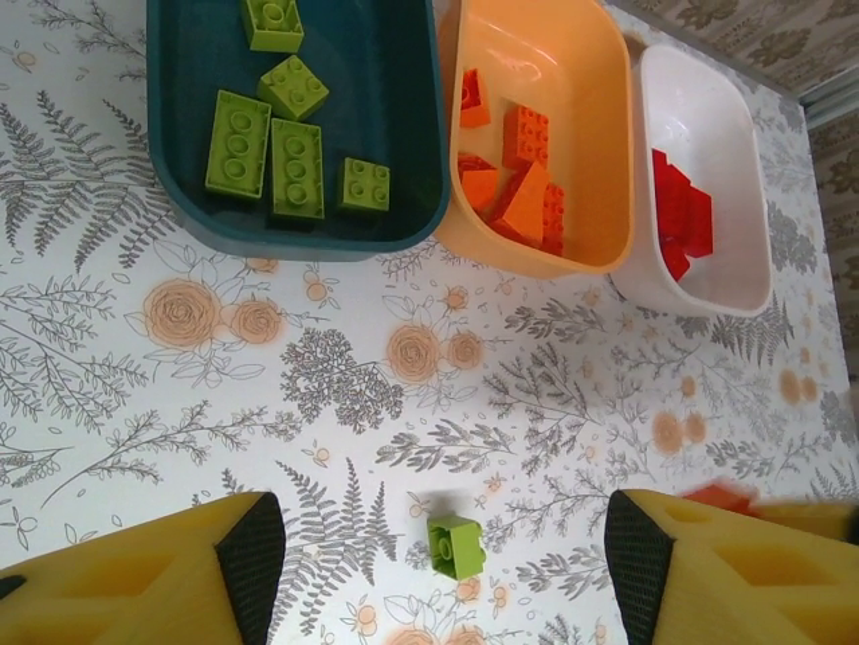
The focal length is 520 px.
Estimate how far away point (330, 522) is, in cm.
31.4
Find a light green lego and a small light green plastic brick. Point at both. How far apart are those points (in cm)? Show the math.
Light green lego: pixel (273, 20), depth ~ 32.8 cm
Small light green plastic brick: pixel (239, 131), depth ~ 31.4 cm
Difference across the image ~ 7.7 cm
Depth difference = 32.8 - 31.4 = 1.4 cm
Straight-line distance = sqrt(difference across the image**2 + depth difference**2) = sqrt(7.7**2 + 1.4**2) = 7.8 cm
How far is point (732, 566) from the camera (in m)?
0.069
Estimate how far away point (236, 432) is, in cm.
29.9
